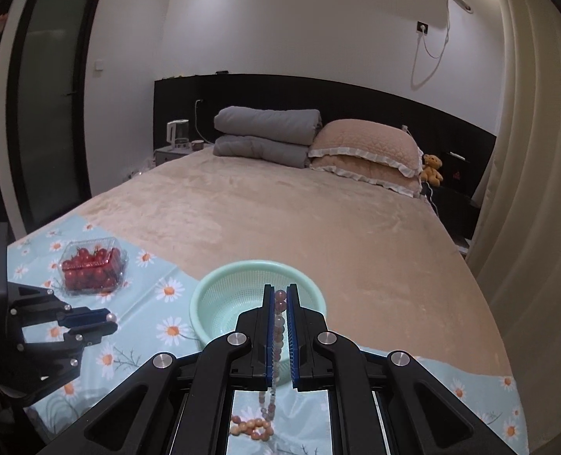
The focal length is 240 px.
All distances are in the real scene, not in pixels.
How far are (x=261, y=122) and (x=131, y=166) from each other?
143.6 cm

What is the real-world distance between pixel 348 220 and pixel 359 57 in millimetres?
1358

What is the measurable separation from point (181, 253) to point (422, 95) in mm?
1800

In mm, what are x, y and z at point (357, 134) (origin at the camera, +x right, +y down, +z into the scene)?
(445, -539, 1264)

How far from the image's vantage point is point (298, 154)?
1.352 meters

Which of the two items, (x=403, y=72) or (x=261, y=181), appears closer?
(x=261, y=181)

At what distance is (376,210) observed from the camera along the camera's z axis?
3.050 feet

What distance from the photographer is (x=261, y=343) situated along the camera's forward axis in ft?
0.241

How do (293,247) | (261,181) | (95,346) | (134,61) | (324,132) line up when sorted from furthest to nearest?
1. (134,61)
2. (324,132)
3. (261,181)
4. (293,247)
5. (95,346)

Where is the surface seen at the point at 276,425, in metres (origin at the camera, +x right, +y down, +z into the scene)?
(-0.004, 0.271, 0.246)

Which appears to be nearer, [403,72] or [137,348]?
[137,348]

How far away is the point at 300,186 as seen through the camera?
1.065 m

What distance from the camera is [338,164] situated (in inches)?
52.88

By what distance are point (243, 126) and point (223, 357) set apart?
1.452 metres

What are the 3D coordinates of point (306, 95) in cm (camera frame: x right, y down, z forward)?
(19.3, -95.3, 153.2)

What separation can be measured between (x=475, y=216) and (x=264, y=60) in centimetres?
190.6

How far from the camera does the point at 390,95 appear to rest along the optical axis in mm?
1360

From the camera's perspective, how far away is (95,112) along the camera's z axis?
1.329 m

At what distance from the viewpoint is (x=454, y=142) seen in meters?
1.324

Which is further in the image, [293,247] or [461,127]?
[461,127]

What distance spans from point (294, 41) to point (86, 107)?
1.694m

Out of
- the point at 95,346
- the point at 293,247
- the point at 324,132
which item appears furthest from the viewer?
the point at 324,132

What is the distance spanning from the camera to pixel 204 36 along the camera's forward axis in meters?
1.549
